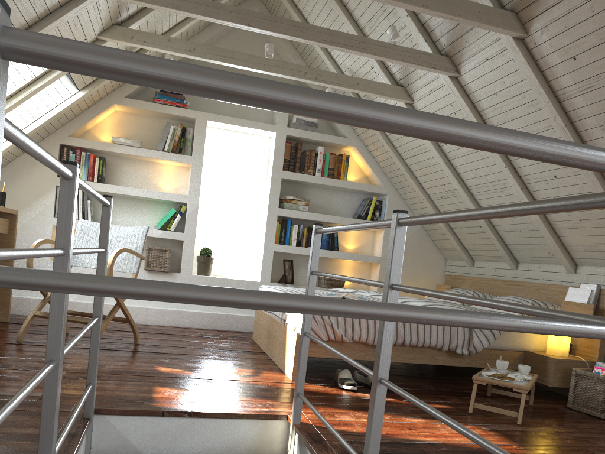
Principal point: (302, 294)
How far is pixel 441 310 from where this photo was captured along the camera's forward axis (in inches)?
18.9

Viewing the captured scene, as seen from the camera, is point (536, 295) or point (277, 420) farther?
point (536, 295)

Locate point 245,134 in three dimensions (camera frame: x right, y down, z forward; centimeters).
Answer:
(-52, -145, 471)

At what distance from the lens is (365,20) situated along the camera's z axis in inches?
137

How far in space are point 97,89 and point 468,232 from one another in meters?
3.11

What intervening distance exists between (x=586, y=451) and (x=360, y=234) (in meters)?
3.19

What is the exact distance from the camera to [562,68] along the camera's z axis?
249 centimetres

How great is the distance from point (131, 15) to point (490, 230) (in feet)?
9.45

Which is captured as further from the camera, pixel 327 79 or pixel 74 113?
pixel 74 113

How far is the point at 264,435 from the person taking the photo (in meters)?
2.24

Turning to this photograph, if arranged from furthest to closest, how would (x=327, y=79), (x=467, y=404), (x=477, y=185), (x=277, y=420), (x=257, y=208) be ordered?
(x=257, y=208)
(x=477, y=185)
(x=327, y=79)
(x=467, y=404)
(x=277, y=420)

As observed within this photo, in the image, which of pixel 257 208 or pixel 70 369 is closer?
pixel 70 369

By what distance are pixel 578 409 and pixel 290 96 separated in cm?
308

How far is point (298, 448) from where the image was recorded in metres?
2.08

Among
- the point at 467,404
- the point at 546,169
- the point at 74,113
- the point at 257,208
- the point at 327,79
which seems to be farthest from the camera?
the point at 257,208

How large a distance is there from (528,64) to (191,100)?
116 inches

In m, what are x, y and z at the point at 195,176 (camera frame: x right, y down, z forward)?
(-0.92, -1.01, 4.44)

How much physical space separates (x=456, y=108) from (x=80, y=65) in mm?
3342

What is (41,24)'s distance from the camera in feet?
8.40

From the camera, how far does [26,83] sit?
3.07 meters

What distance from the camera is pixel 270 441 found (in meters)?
2.25

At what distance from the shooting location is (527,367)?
112 inches

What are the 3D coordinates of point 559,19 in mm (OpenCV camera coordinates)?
(1152, -1230, 2327)
